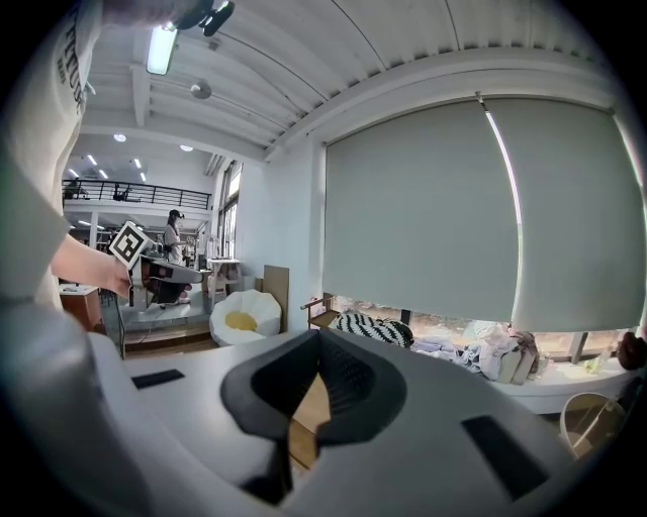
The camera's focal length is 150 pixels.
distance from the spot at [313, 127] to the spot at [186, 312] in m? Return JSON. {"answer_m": 2.98}
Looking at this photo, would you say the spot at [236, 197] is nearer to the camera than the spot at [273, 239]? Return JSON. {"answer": false}
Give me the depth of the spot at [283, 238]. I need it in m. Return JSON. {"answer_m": 1.92}
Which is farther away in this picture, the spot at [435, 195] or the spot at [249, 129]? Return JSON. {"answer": "spot at [249, 129]"}
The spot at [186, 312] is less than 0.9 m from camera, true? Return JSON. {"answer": false}
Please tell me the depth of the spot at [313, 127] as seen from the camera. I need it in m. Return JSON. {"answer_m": 1.51}
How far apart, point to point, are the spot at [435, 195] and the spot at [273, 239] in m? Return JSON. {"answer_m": 1.91}
